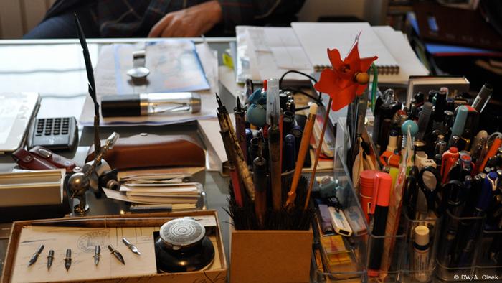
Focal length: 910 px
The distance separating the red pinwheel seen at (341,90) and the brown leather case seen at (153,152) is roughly 33 cm.
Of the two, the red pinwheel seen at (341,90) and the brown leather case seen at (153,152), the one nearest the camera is the red pinwheel.
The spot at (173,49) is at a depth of 168 cm.
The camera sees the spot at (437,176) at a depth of 104 cm.
